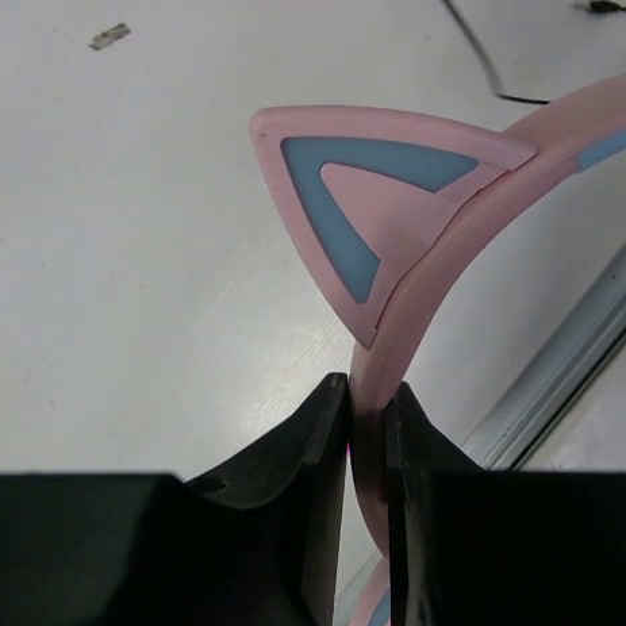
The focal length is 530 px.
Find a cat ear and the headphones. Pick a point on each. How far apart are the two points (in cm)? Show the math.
Cat ear: pixel (368, 183), depth: about 10.2 cm
Headphones: pixel (392, 196), depth: about 10.3 cm
Difference across the image: about 0.5 cm
Depth difference = 10.3 - 10.2 = 0.1 cm
Total distance = sqrt(difference across the image^2 + depth difference^2) = sqrt(0.5^2 + 0.1^2) = 0.5 cm
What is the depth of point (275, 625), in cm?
7.0
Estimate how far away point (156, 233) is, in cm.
39.2
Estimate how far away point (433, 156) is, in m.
0.100
